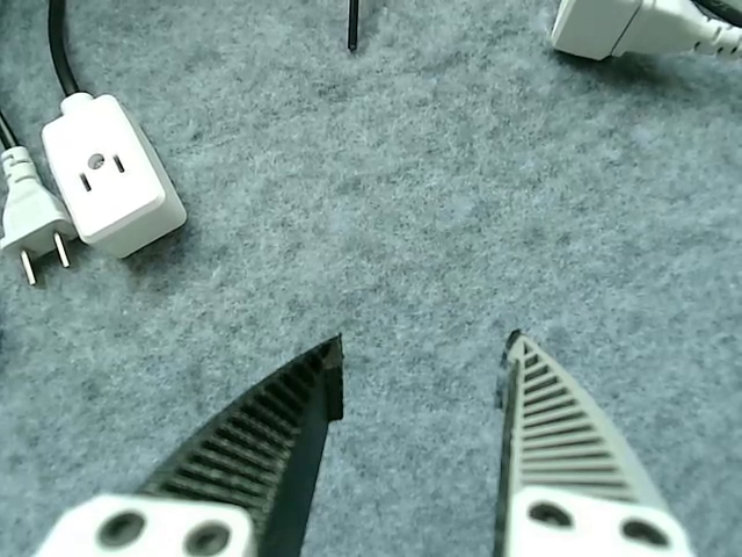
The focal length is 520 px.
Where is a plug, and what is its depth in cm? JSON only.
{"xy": [122, 200], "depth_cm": 16.3}
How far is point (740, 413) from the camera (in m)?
0.16
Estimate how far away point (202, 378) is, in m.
0.17
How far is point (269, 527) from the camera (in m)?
0.08
